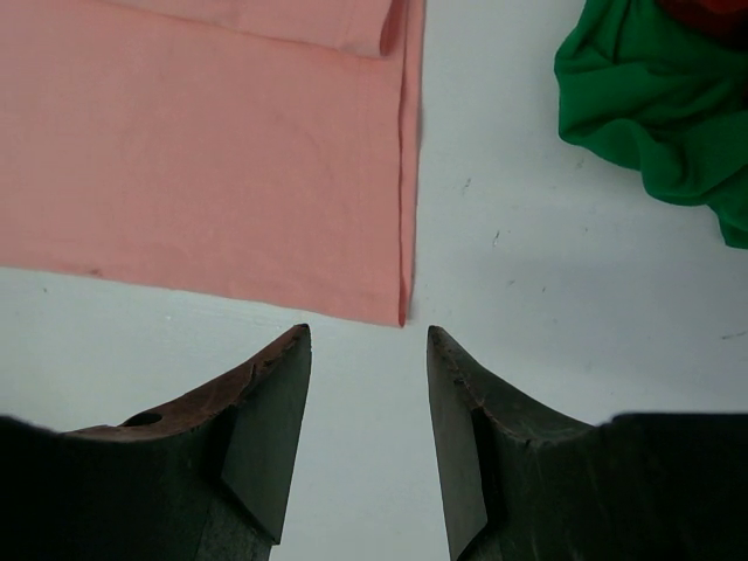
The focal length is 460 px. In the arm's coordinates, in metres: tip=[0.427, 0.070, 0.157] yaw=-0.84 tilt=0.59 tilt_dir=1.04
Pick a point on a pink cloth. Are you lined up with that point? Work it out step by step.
Pink cloth: pixel (185, 152)
Going straight down, the gripper lands at: (424, 236)
Offset right in the picture ≈ -0.154 m
Offset up in the picture ≈ 0.050 m
Picture right, in the arm's axes = (cos(yaw), sin(yaw)) = (cos(-0.84), sin(-0.84)) = (0.667, -0.745)
Picture up, in the arm's axes = (-sin(yaw), cos(yaw)) = (0.745, 0.667)
Move = offset right × picture right + offset up × picture up = -0.154 × (0.667, -0.745) + 0.050 × (0.745, 0.667) = (-0.065, 0.148) m
Target = tip + move = (0.427, 0.070) + (-0.065, 0.148) = (0.362, 0.218) m
Length of the move = √((-0.065)² + 0.148²) = 0.162 m
Lined up (within 0.02 m)? 0.162 ≥ 0.02, so no
